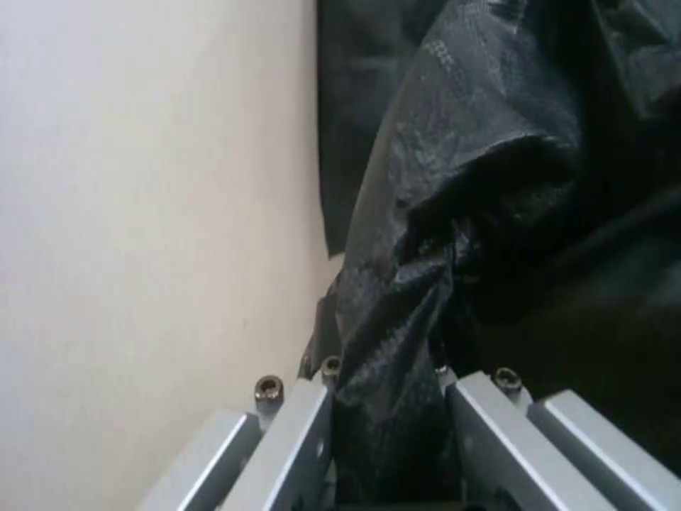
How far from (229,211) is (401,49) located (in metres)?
0.216

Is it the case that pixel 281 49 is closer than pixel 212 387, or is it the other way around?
pixel 281 49

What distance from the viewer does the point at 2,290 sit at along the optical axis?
11.21 inches

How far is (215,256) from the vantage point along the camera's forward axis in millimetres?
389

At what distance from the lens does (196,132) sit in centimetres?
34.7

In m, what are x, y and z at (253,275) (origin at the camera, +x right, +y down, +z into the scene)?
(-0.102, 0.012, 0.406)

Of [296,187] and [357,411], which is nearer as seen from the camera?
[357,411]

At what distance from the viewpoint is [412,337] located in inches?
3.22

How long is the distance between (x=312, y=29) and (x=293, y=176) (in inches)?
4.43

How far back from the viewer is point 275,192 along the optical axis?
37.9 centimetres

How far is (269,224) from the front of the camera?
0.390 meters

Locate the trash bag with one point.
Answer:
(455, 233)

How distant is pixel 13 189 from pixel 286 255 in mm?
245

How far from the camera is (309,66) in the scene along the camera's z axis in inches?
13.61

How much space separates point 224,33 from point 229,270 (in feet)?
0.612

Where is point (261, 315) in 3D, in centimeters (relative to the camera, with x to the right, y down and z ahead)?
(-9.7, 5.0, 42.3)

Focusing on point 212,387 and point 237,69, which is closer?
point 237,69

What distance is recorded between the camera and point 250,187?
0.374 metres
